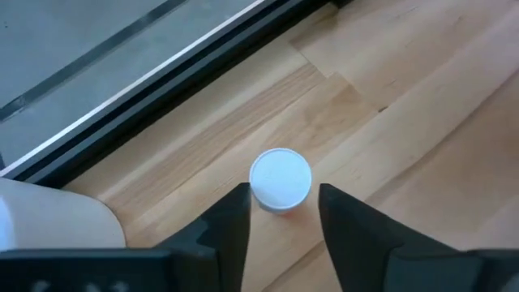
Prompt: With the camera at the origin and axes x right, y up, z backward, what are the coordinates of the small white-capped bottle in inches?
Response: 0.3, -0.4, -3.7

